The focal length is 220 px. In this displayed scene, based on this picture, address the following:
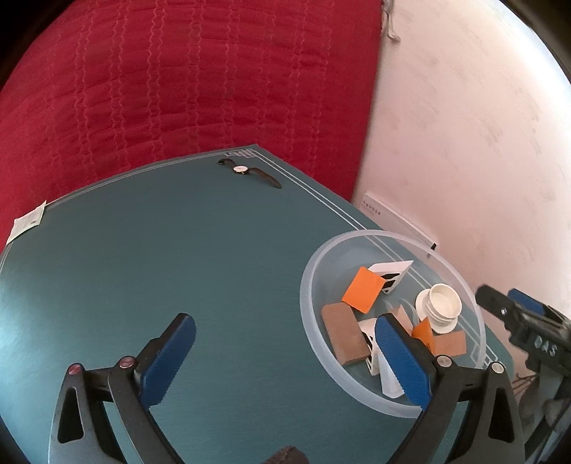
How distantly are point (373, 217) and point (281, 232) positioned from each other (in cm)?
76.4

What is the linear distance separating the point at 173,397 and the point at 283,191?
35.4cm

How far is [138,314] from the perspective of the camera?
0.591ft

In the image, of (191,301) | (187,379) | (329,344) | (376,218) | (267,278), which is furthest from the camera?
(376,218)

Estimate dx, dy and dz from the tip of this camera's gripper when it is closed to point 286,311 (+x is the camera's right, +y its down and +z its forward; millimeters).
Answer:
(1, 25, 79)

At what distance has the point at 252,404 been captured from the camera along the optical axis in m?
0.14

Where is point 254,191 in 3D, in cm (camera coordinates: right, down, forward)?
(-5.6, -10.5, 38.1)

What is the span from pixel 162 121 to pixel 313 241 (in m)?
0.48

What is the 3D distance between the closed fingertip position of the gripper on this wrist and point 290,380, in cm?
7.8

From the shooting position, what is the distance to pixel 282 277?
242mm

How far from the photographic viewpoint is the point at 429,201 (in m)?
0.68

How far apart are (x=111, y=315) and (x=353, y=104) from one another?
91.1 centimetres

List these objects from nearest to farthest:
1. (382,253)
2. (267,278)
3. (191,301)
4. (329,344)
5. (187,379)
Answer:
1. (187,379)
2. (329,344)
3. (191,301)
4. (267,278)
5. (382,253)

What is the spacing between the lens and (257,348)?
17.7cm

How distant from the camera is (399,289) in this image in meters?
0.24

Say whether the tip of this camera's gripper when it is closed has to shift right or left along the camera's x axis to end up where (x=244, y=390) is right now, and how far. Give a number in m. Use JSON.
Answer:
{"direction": "left", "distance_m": 0.032}

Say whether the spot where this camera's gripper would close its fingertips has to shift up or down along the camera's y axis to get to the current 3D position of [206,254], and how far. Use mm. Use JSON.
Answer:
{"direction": "up", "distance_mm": 29}

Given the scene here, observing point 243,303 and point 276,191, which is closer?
point 243,303

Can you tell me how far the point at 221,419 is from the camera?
0.13 meters

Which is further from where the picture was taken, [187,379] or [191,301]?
[191,301]

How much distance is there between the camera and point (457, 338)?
0.17 metres

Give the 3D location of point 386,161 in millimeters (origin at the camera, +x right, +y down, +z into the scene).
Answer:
(421, -370, 798)

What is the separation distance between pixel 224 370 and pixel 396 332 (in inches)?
5.49

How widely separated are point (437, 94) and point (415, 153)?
0.26m

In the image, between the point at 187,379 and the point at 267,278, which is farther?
the point at 267,278

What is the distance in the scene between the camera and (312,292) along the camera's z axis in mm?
190

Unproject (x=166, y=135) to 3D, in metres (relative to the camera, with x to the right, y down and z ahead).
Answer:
(-0.307, -0.294, 0.446)
